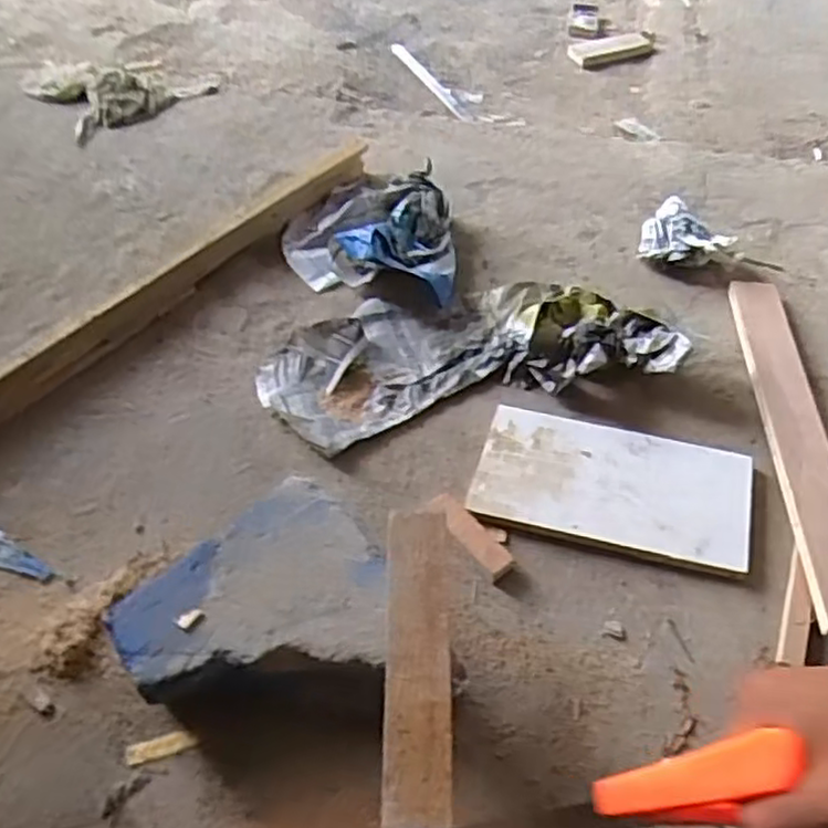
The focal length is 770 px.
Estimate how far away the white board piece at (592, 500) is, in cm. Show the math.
Edge pixels: (477, 460), (752, 519)
Actual span ≈ 28.2 cm
Span in pixels = √((752 - 477)² + (519 - 460)²) = 281 px
Distance = focal length · actual span / span in pixels = 770 · 28.2 / 281 = 77.3 cm
